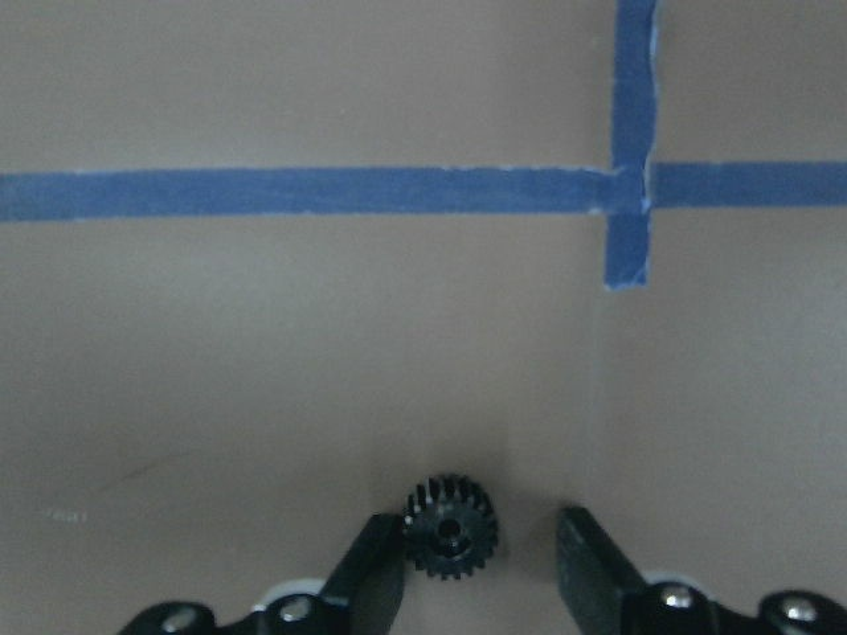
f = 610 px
Width across the gear, please. Answer: Approximately 2.1 cm
Estimate depth: the gear. Answer: Approximately 13.7 cm
